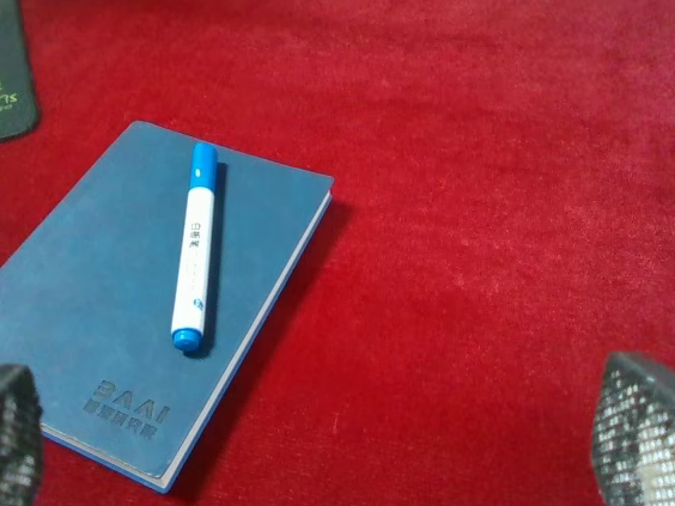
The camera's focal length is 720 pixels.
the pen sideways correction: 0.057 m left
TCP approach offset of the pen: 0.304 m
